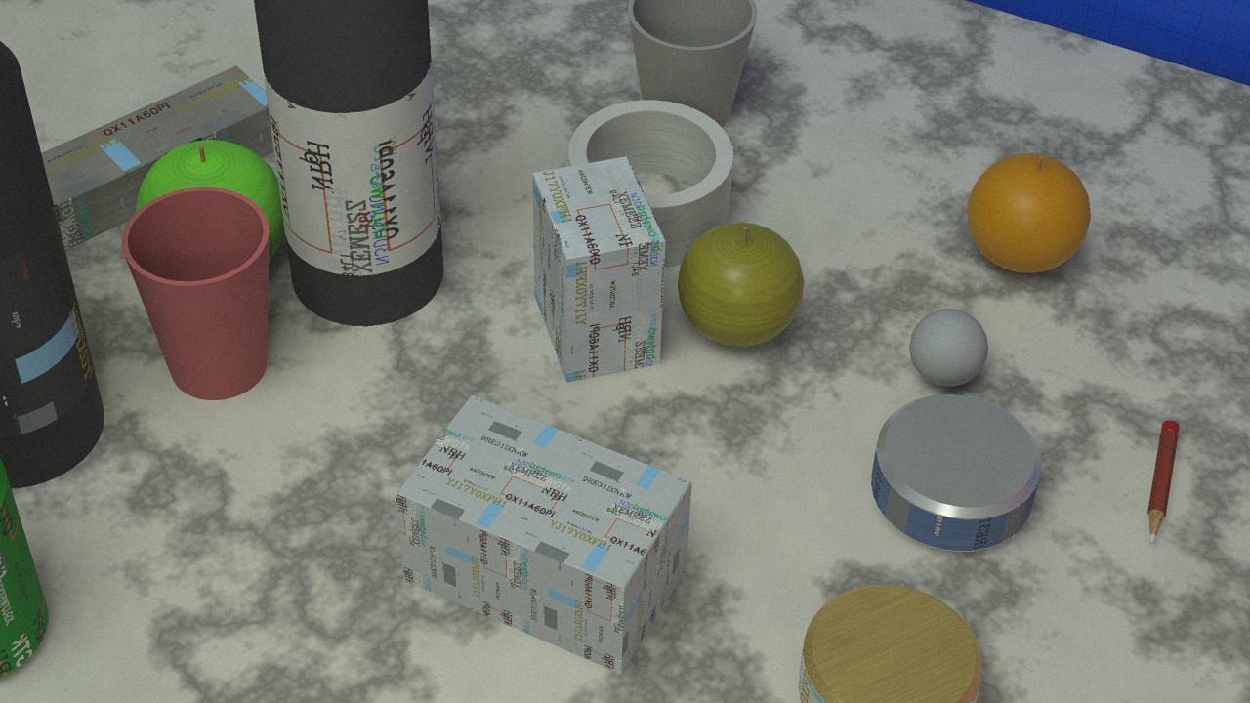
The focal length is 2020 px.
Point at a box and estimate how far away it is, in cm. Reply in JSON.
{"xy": [544, 531], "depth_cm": 95.4}
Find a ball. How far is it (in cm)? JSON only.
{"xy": [948, 347], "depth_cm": 109.0}
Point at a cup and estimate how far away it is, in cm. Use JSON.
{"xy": [691, 67], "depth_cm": 121.2}
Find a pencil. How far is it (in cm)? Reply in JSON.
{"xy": [1162, 475], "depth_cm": 106.6}
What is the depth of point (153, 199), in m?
1.067
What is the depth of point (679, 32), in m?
1.275
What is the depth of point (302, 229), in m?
1.104
